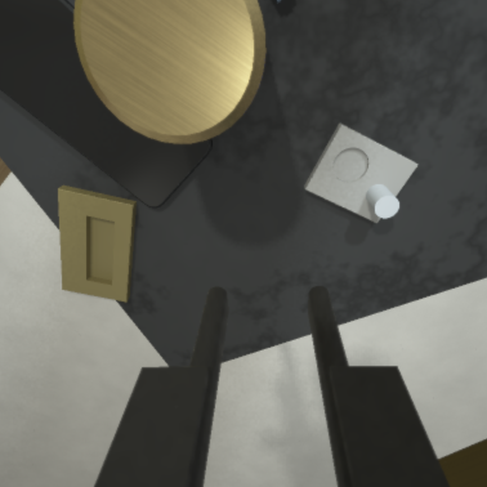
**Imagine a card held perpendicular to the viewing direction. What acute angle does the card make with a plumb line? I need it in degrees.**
61 degrees

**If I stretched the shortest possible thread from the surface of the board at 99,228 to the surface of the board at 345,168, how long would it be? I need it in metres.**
0.132 m

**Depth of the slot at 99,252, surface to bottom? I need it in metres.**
0.007 m

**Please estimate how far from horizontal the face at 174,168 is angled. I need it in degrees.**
0 degrees

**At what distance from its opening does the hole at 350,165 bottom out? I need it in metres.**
0.003 m

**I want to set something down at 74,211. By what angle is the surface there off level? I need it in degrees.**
0 degrees

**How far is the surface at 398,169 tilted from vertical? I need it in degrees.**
90 degrees

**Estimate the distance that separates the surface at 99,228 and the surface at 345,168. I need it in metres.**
0.202 m

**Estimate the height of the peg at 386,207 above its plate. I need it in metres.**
0.024 m

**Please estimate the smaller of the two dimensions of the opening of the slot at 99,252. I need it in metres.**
0.022 m

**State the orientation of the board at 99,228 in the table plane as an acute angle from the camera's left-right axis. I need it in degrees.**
78 degrees

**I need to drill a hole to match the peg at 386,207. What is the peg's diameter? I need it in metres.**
0.017 m

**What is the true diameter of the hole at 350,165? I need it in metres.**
0.026 m

